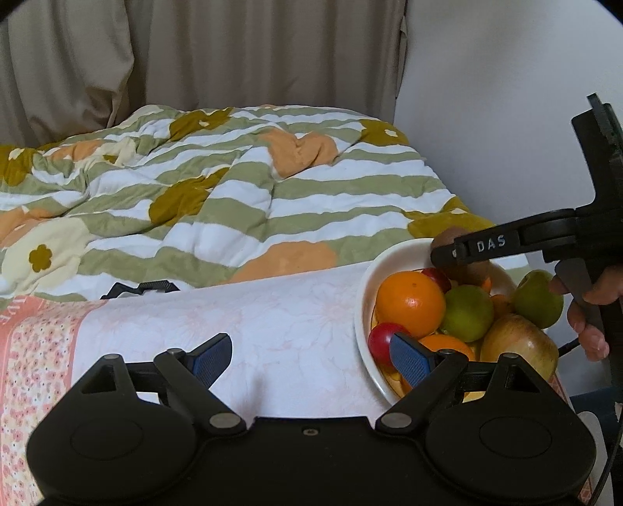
What's the distance between point <420, 229> and point <365, 49> in mm? A rough figure will do. Number only.
1017

What's the distance between point <482, 182> and point <290, 299> in mm? A rough figure will do. Number only.
816

What's the distance between point <449, 367> and point <323, 44> in mm? A rough figure will do. Number only.
1325

Is point <386, 223> at less than 800 mm from the camera?
Yes.

Of point <365, 49> and point <482, 182>, is the latter farther from the camera?
No.

When you look at this picture and think about how far things are from the camera, which would you say is nearer, point <290, 299> or point <449, 367>?
point <449, 367>

